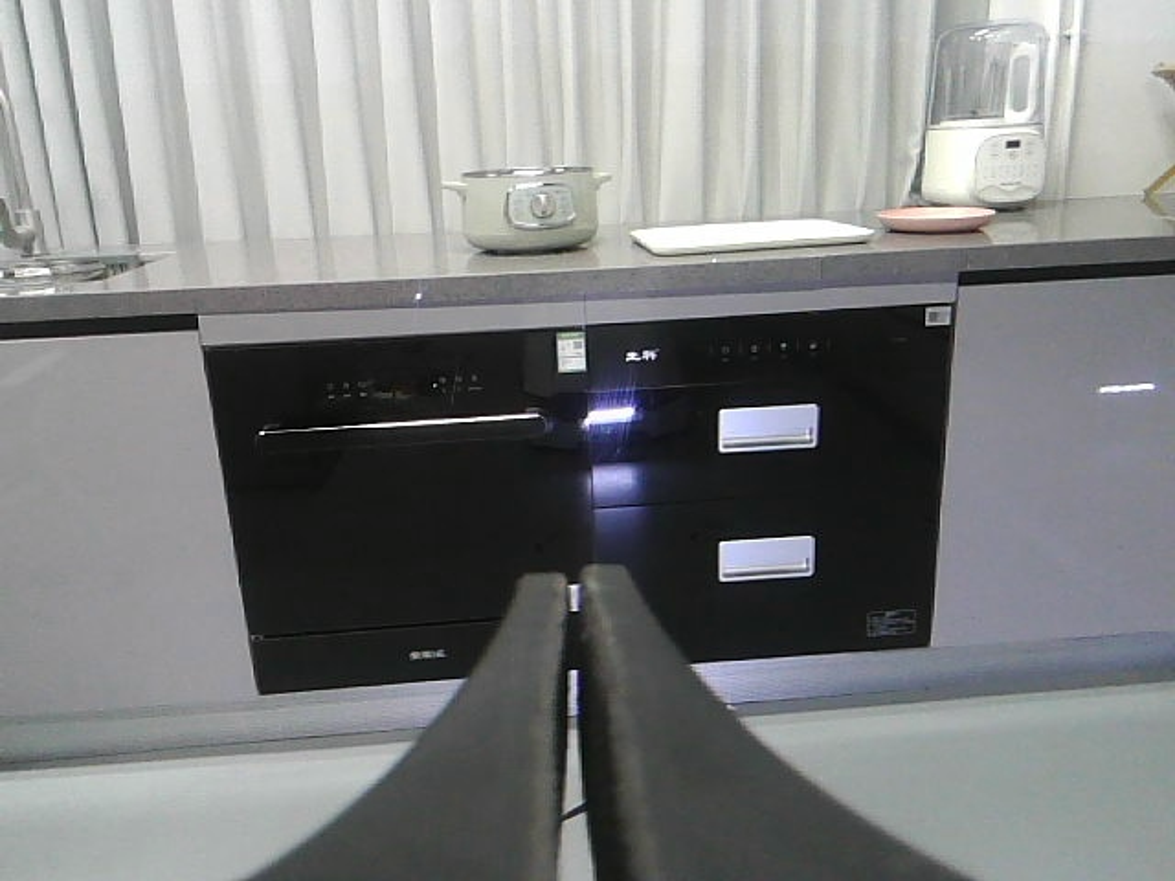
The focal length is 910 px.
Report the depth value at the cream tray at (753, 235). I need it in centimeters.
Roughly 157.6 cm from the viewpoint.
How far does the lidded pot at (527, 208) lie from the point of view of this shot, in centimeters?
149.9 cm, roughly.
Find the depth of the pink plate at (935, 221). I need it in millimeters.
1542 mm from the camera.
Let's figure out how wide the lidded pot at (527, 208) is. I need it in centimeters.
My estimate is 13.8 cm.
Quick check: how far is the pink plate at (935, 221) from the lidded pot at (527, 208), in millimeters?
I'd say 688 mm.
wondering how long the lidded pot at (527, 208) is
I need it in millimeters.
Probably 234 mm.
